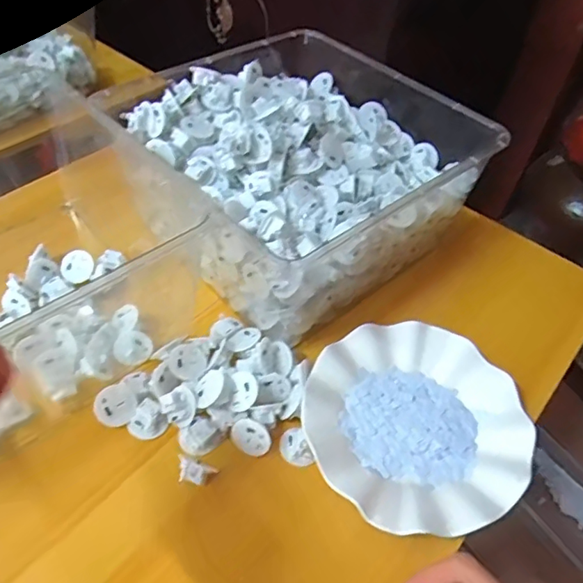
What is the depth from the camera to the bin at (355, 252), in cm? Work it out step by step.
Edges: (204, 276), (509, 136)
Actual size across the line of sight ≈ 36.1 cm
Size in the image = sqrt((509 - 204)^2 + (276 - 136)^2) = 336 px
Focal length ≈ 530 px
Depth = focal length * actual size / size in the image = 530 * 36.1 / 336 = 56.9 cm
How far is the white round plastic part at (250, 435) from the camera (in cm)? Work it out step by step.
Edges: (230, 437), (271, 437)
Actual size across the line of sight ≈ 3.2 cm
Size in the image = 271 - 230 = 41 px
Depth = focal length * actual size / size in the image = 530 * 3.2 / 41 = 41.4 cm
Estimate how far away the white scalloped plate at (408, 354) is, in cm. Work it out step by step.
Edges: (302, 426), (535, 427)
Actual size across the line of sight ≈ 19.4 cm
Size in the image = sqrt((535 - 302)^2 + (427 - 426)^2) = 233 px
Depth = focal length * actual size / size in the image = 530 * 19.4 / 233 = 44.1 cm
